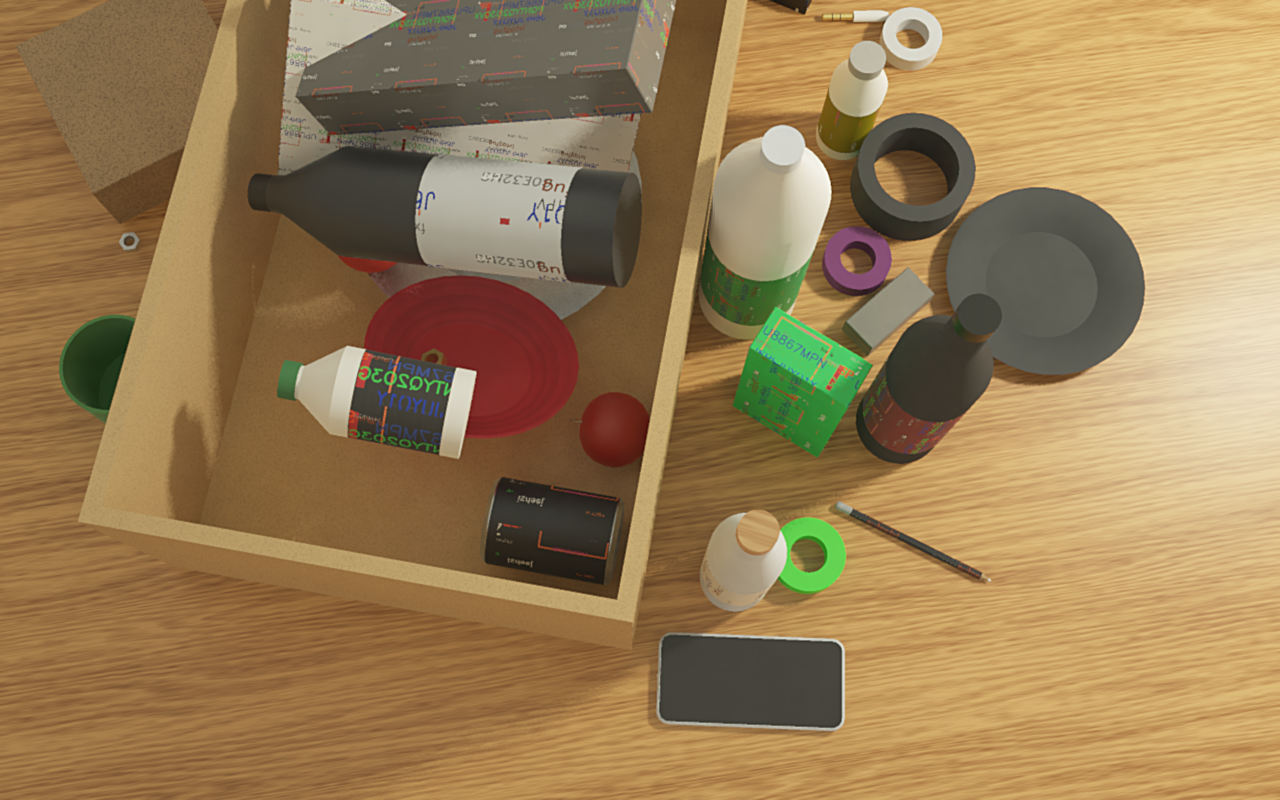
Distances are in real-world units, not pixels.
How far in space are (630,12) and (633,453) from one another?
0.372m

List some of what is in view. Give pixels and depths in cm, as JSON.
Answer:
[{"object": "pencil", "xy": [910, 541], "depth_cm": 122.3}, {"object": "block", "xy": [887, 311], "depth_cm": 125.8}]

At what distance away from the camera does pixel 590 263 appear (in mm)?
1057

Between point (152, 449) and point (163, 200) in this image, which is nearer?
point (152, 449)

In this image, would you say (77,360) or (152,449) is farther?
(77,360)

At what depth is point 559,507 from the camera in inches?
45.67

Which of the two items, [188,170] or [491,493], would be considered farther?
[491,493]

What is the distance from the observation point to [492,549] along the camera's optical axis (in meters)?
1.161

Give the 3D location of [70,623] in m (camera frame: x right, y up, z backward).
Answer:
(-0.484, -0.190, -1.206)

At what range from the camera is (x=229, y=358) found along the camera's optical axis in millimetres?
1228

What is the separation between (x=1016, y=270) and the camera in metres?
1.292

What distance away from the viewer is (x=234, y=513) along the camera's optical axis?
1228mm

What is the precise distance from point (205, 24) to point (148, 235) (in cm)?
19.7

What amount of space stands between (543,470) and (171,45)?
0.507 m

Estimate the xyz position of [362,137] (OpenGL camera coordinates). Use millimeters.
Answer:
(-225, 212, -1148)

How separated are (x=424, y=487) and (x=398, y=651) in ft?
0.466

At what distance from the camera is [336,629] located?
3.958 ft

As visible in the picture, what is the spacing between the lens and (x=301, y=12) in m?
1.087
